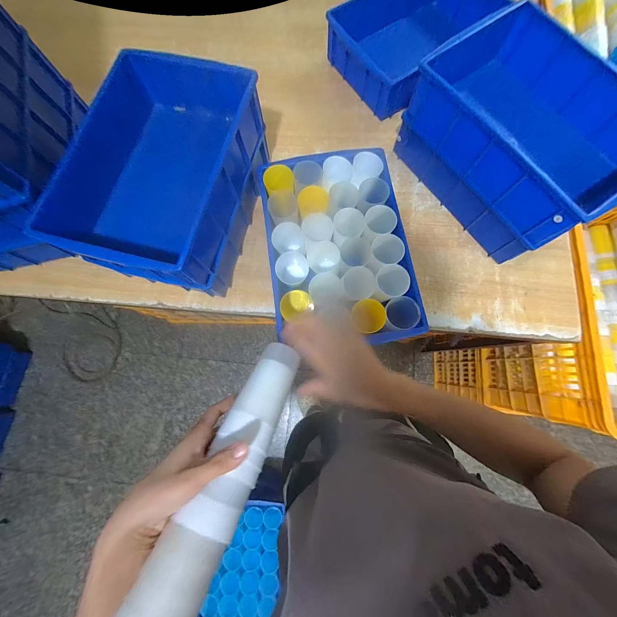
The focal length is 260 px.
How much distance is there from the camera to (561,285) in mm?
607

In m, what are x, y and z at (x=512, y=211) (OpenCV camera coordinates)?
(0.394, -0.188, 0.508)

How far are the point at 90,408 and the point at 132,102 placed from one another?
1427 millimetres

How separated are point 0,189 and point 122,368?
112.1 cm

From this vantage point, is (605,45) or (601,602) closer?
(601,602)

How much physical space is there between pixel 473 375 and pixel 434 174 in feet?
2.506

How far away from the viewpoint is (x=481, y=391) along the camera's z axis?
94.9 centimetres

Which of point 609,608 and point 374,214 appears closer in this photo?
point 609,608

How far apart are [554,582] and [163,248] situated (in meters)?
0.810

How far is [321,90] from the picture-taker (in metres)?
0.760

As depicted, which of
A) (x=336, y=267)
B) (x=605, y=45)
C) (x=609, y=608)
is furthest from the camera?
(x=605, y=45)

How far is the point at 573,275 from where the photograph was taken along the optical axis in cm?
61.3

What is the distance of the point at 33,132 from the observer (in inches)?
20.43

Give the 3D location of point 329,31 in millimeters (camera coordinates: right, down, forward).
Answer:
(57, -747, 709)

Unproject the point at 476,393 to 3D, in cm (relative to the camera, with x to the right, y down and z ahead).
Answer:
(61.8, 31.3, 96.5)

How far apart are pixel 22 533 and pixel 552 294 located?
2.258 m

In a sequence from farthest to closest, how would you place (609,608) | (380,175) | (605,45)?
(605,45), (380,175), (609,608)

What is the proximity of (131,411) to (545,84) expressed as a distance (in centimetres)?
187.5

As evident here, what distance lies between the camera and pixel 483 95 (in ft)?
2.011

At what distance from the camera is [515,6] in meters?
0.526

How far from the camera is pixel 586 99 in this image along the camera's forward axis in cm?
54.1

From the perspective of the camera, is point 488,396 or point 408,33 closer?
point 408,33

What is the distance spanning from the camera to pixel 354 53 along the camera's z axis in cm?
66.6
